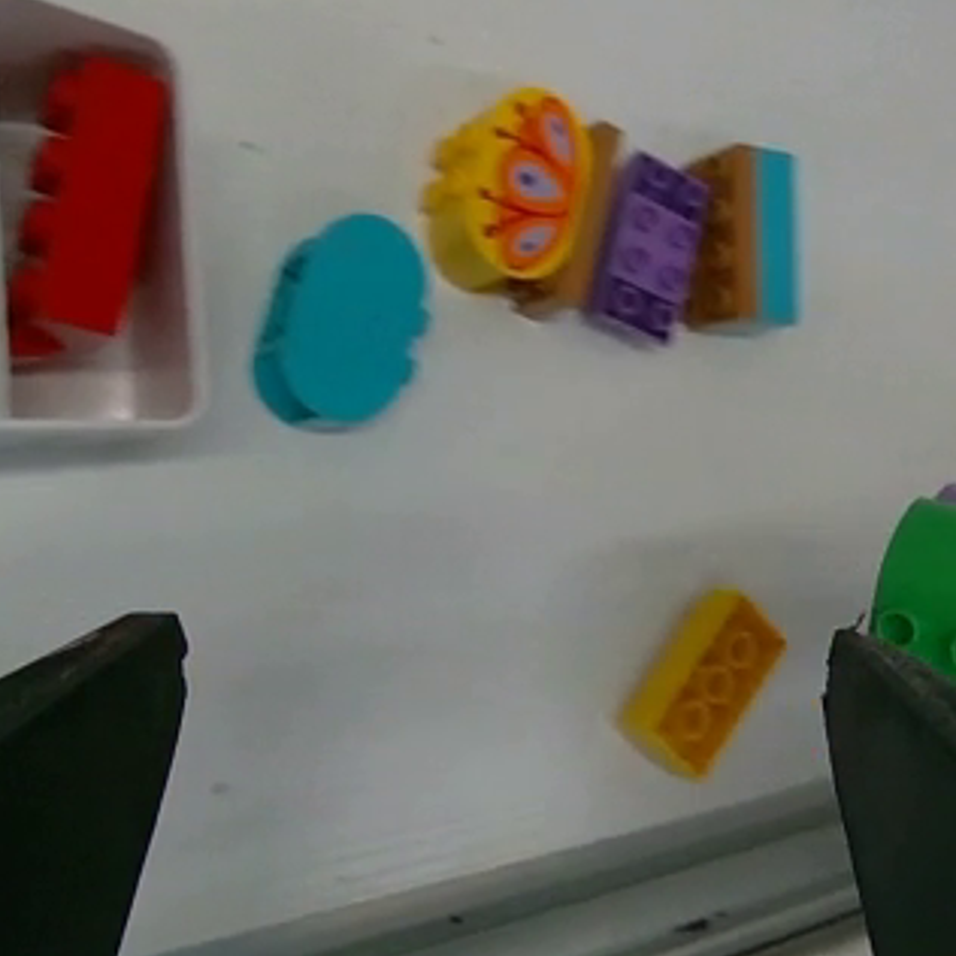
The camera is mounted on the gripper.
> From the camera's view, would pushing the teal rounded lego at (346,322) on its left side make it slide toward the purple lego at (648,249)?
Yes
> If motion from the purple lego at (648,249)'s position to the teal rounded lego at (346,322)'s position continued one more equal step, would it end up to the left or right of the teal rounded lego at (346,322)?
Left
